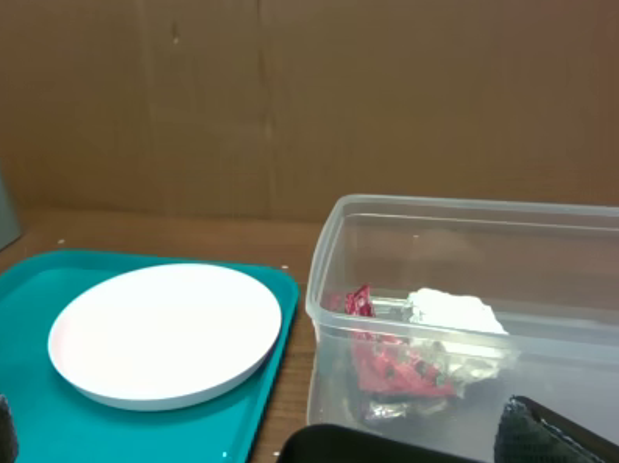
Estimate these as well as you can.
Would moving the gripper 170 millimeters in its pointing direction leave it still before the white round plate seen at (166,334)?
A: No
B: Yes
B: Yes
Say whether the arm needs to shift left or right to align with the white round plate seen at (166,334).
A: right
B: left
B: left
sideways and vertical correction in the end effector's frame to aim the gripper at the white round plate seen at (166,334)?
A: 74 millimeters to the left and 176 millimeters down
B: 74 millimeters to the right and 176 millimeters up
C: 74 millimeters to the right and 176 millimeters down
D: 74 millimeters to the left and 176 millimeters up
A: 74 millimeters to the left and 176 millimeters down
